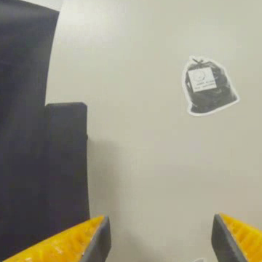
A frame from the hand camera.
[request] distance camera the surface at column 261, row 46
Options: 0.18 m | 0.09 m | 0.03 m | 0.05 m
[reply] 0.18 m
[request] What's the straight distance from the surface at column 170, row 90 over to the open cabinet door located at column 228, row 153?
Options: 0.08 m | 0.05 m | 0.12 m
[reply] 0.08 m
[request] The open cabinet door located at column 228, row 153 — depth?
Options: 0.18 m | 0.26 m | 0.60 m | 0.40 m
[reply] 0.18 m
